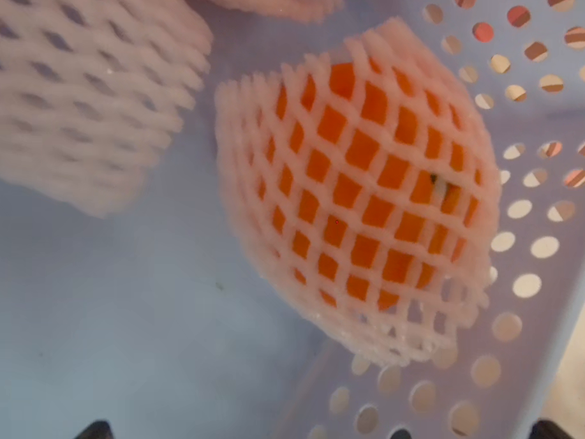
Question: Given point [293, 249] and point [144, 324], return the one closer to the camera.
Answer: For point [293, 249] versus point [144, 324], closer to the camera is point [293, 249].

Question: Given point [306, 230] and the lavender basket located at [561, 46], return the one closer to the camera.
Answer: For point [306, 230] versus the lavender basket located at [561, 46], closer to the camera is point [306, 230].

Question: Given point [206, 379] and point [344, 124], return the one closer to the camera.
Answer: For point [206, 379] versus point [344, 124], closer to the camera is point [344, 124].

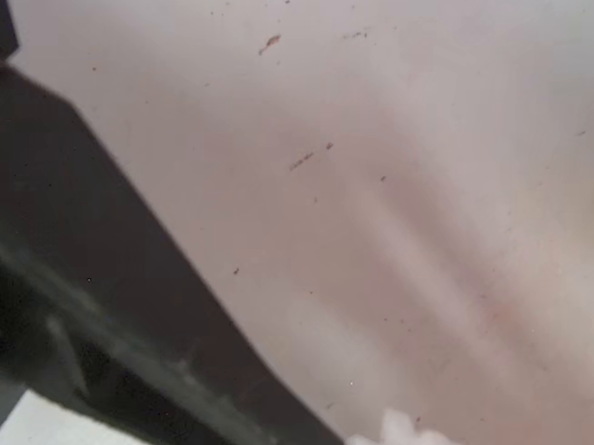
Question: Given point [591, 237] and point [25, 100], return the one closer to the camera.
Answer: For point [591, 237] versus point [25, 100], closer to the camera is point [25, 100].

Question: Given point [247, 350] and point [436, 120], return the one closer to the camera.
Answer: For point [247, 350] versus point [436, 120], closer to the camera is point [247, 350].

Question: Given point [528, 145] and point [135, 262], return the one closer to the camera.
Answer: For point [528, 145] versus point [135, 262], closer to the camera is point [135, 262].

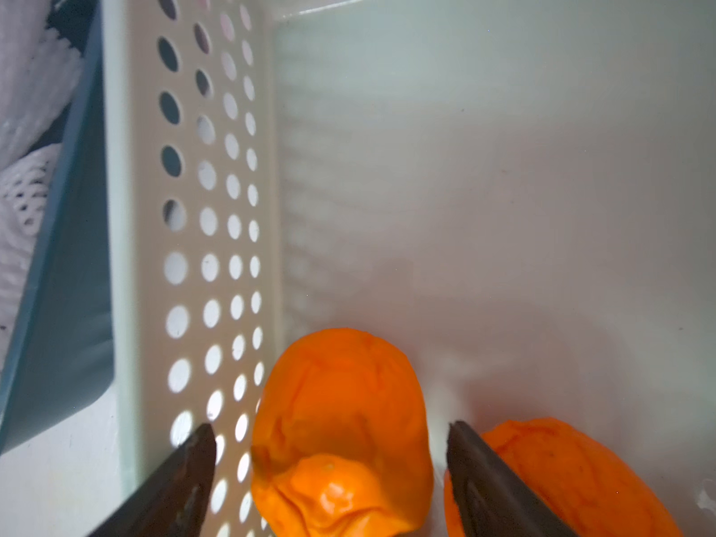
Question: Given point [246, 133] and point [188, 137], return the one closer to the camera.
Answer: For point [246, 133] versus point [188, 137], closer to the camera is point [188, 137].

Question: Given point [634, 326] and point [173, 201], return the one closer to the camera.
Answer: For point [634, 326] versus point [173, 201], closer to the camera is point [173, 201].

Question: Given point [533, 239] and the basket located at [198, 186], return the one closer to the camera.
Answer: For point [533, 239] versus the basket located at [198, 186], closer to the camera is the basket located at [198, 186].

